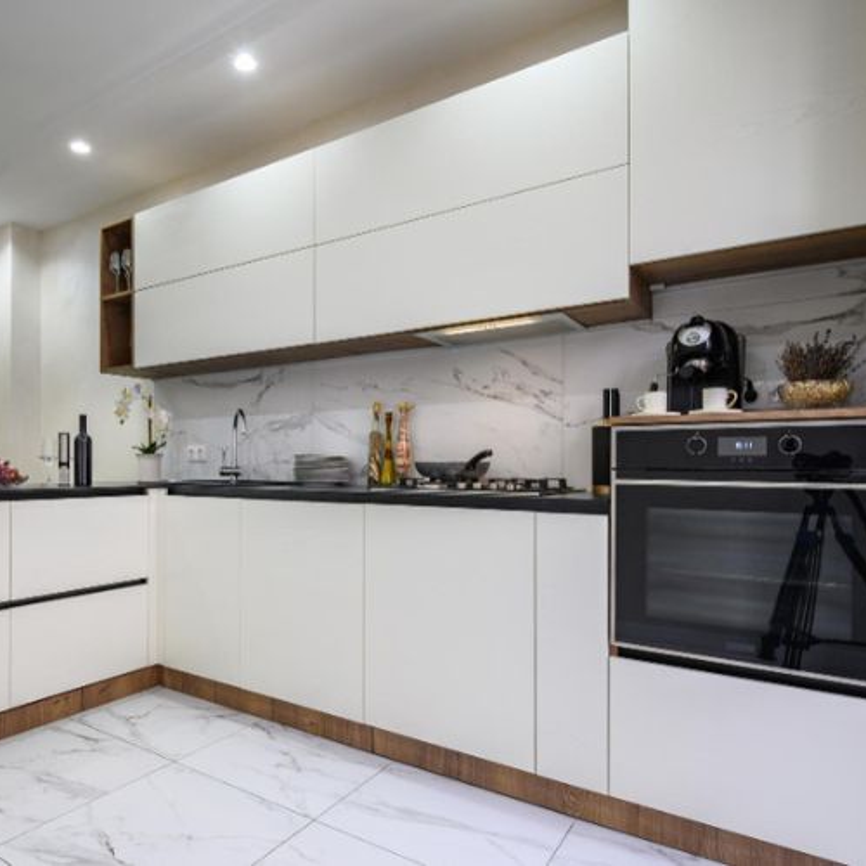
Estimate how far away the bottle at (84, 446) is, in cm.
297.5
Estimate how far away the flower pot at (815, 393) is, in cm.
174.1
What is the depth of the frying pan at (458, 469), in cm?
255.3
